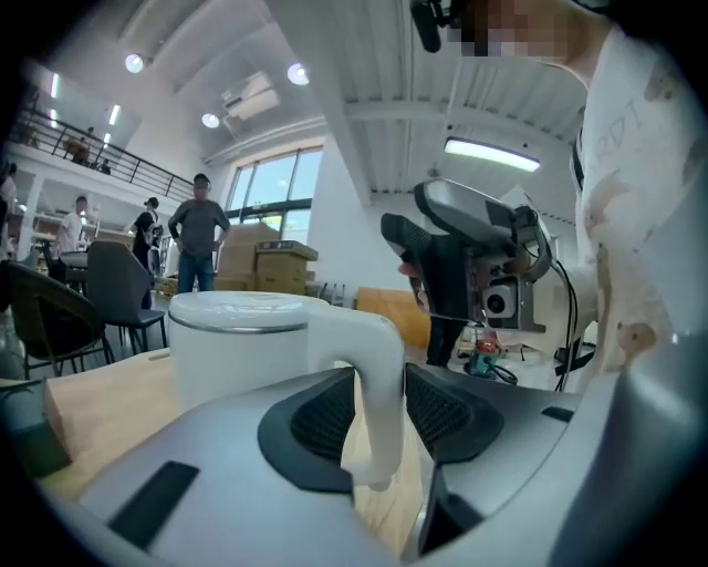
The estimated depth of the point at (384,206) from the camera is 3.24 m.
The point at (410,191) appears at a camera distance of 2.96 m.
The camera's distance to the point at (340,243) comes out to 3.40 m.
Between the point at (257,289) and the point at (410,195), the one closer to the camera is the point at (257,289).
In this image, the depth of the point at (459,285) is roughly 0.16 m.
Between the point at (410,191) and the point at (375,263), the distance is 1.60 m.
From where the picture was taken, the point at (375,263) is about 3.29 m away.
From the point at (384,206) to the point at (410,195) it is 0.60 m.
